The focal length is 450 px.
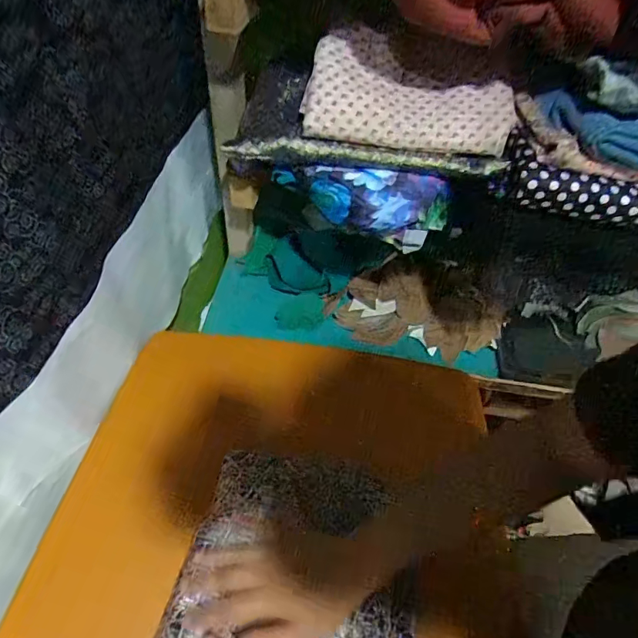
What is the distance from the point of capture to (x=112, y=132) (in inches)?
19.67

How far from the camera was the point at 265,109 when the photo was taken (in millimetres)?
601

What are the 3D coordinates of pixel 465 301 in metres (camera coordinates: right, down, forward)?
(0.264, -0.031, 0.813)

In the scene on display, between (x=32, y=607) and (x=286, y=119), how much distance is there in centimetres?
64.2

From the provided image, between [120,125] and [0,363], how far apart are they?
11.60 inches

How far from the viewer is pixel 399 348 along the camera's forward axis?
30.28 inches

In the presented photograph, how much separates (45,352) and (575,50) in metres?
0.63

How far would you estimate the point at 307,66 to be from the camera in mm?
604

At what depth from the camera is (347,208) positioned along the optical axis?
57.1 cm

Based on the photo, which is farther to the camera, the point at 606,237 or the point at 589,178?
the point at 606,237

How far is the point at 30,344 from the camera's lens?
0.40 meters

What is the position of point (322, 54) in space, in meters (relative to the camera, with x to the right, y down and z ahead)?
(0.004, -0.316, 0.538)

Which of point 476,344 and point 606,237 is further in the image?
point 476,344

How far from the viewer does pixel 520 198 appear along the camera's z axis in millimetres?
524

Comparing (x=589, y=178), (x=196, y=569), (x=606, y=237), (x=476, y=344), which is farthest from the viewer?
(x=476, y=344)

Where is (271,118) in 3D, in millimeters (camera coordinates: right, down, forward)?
(-62, -263, 592)

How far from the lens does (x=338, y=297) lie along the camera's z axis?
2.670 ft

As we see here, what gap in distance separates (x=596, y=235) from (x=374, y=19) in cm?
37.1

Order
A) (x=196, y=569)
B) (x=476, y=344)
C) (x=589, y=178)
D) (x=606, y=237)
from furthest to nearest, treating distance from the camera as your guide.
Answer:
(x=476, y=344), (x=606, y=237), (x=589, y=178), (x=196, y=569)

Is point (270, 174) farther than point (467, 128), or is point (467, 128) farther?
point (270, 174)

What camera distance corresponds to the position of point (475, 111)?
538mm

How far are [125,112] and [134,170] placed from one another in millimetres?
65

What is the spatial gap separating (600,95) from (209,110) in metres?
0.52
